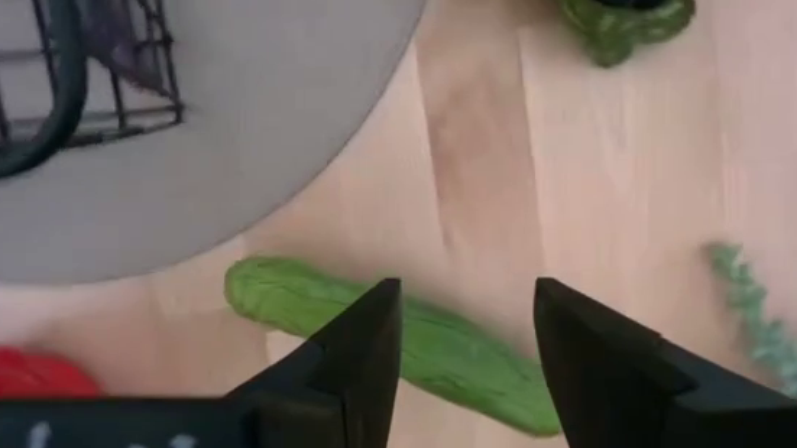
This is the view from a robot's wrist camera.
Input: If a tape measure were stretched from the leafy sprig @ 760,325 to the green cucumber @ 420,343, which way would it unroll in the image, left or right?
Output: left
Input: If the leafy sprig @ 760,325 is the target, which direction of camera turn would worsen the aim, left or right?
Output: left
